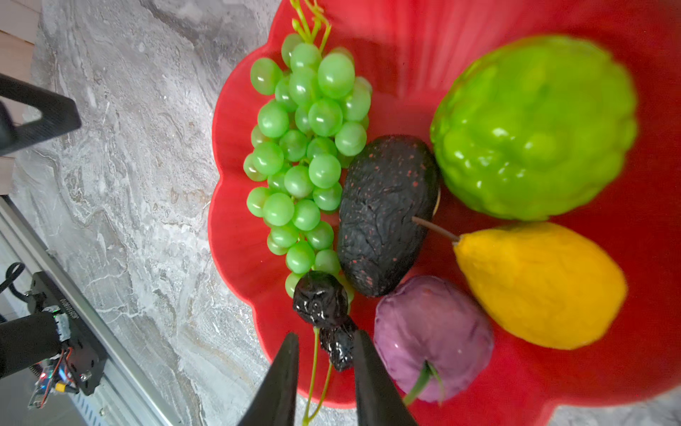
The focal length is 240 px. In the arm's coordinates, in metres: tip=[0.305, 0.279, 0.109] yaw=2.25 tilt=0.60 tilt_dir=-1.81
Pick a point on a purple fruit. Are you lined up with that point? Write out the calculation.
Purple fruit: pixel (433, 327)
Where the gripper would land, going straight down: (348, 308)
Gap right in the image ≈ 0.042 m
Gap up in the image ≈ 0.000 m
Image right, in the arm's axes = (cos(yaw), sin(yaw)) = (cos(2.25), sin(2.25)) = (-0.628, 0.778)
Image up, in the arm's axes = (-sin(yaw), cos(yaw)) = (-0.778, -0.628)
Move = gap right × image right + gap up × image up = 0.042 × (-0.628, 0.778) + 0.000 × (-0.778, -0.628) = (-0.026, 0.033) m
New position = tip + move = (0.305, 0.279) + (-0.026, 0.033) = (0.279, 0.312) m
Length of the move = √((-0.026)² + 0.033²) = 0.042 m
Lined up (within 0.02 m)? 0.042 ≥ 0.02, so no
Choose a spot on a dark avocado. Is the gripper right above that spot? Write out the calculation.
Dark avocado: pixel (391, 187)
Where the gripper would land, going straight down: (348, 308)
Gap right in the image ≈ 0.023 m
Gap up in the image ≈ 0.060 m
Image right, in the arm's axes = (cos(yaw), sin(yaw)) = (cos(2.25), sin(2.25)) = (-0.628, 0.778)
Image up, in the arm's axes = (-sin(yaw), cos(yaw)) = (-0.778, -0.628)
Move = gap right × image right + gap up × image up = 0.023 × (-0.628, 0.778) + 0.060 × (-0.778, -0.628) = (-0.061, -0.020) m
New position = tip + move = (0.305, 0.279) + (-0.061, -0.020) = (0.244, 0.259) m
Length of the move = √((-0.061)² + (-0.020)²) = 0.064 m
Lined up (within 0.02 m)? 0.064 ≥ 0.02, so no
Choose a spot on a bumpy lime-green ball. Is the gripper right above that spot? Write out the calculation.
Bumpy lime-green ball: pixel (533, 127)
Where the gripper would land, going straight down: (348, 308)
Gap right in the image ≈ 0.072 m
Gap up in the image ≈ 0.075 m
Image right, in the arm's axes = (cos(yaw), sin(yaw)) = (cos(2.25), sin(2.25)) = (-0.628, 0.778)
Image up, in the arm's axes = (-sin(yaw), cos(yaw)) = (-0.778, -0.628)
Move = gap right × image right + gap up × image up = 0.072 × (-0.628, 0.778) + 0.075 × (-0.778, -0.628) = (-0.104, 0.009) m
New position = tip + move = (0.305, 0.279) + (-0.104, 0.009) = (0.201, 0.288) m
Length of the move = √((-0.104)² + 0.009²) = 0.104 m
Lined up (within 0.02 m)? 0.104 ≥ 0.02, so no
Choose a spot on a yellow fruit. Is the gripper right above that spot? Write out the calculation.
Yellow fruit: pixel (547, 283)
Where the gripper would land, going straight down: (348, 308)
Gap right in the image ≈ 0.082 m
Gap up in the image ≈ 0.022 m
Image right, in the arm's axes = (cos(yaw), sin(yaw)) = (cos(2.25), sin(2.25)) = (-0.628, 0.778)
Image up, in the arm's axes = (-sin(yaw), cos(yaw)) = (-0.778, -0.628)
Move = gap right × image right + gap up × image up = 0.082 × (-0.628, 0.778) + 0.022 × (-0.778, -0.628) = (-0.069, 0.050) m
New position = tip + move = (0.305, 0.279) + (-0.069, 0.050) = (0.236, 0.329) m
Length of the move = √((-0.069)² + 0.050²) = 0.085 m
Lined up (within 0.02 m)? 0.085 ≥ 0.02, so no
